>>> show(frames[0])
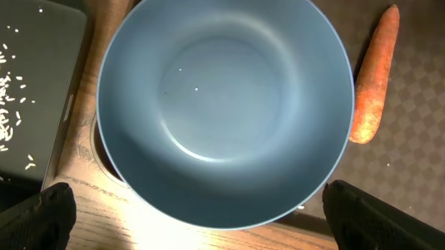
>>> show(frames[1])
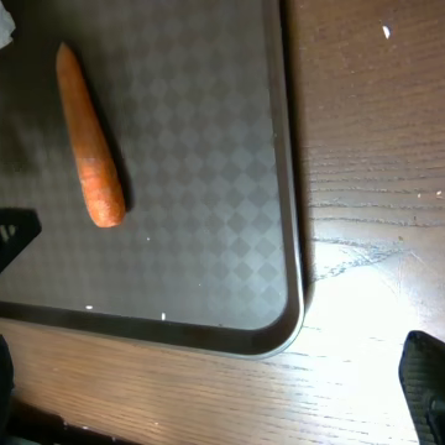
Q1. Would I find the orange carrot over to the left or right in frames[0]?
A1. right

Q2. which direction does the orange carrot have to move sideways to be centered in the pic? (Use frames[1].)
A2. right

